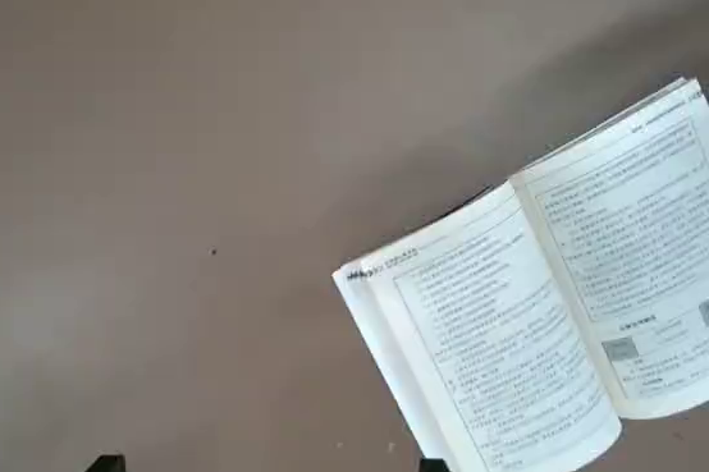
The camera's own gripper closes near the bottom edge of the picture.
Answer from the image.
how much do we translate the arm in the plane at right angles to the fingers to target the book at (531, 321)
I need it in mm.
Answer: right: 186, then up: 6
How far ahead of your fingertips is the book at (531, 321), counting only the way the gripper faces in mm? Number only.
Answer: 241
